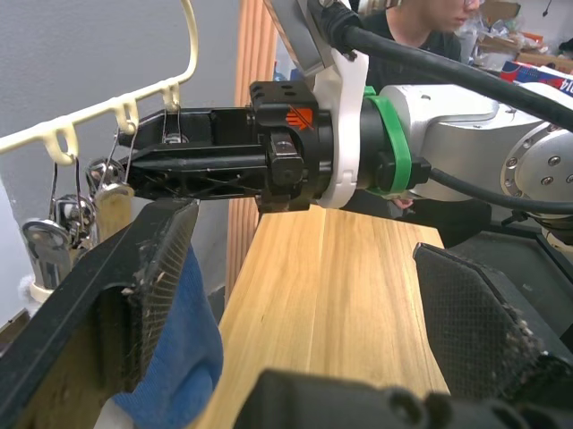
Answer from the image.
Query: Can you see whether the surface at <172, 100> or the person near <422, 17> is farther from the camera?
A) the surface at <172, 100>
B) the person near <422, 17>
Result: B) the person near <422, 17>
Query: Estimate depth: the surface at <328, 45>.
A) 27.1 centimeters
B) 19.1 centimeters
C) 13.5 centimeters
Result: C) 13.5 centimeters
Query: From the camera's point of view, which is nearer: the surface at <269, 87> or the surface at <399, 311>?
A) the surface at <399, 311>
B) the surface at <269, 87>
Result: B) the surface at <269, 87>
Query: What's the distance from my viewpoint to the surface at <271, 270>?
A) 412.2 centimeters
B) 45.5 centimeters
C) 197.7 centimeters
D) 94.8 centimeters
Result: B) 45.5 centimeters
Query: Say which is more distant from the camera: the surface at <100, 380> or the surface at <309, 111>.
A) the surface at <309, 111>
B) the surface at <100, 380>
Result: A) the surface at <309, 111>
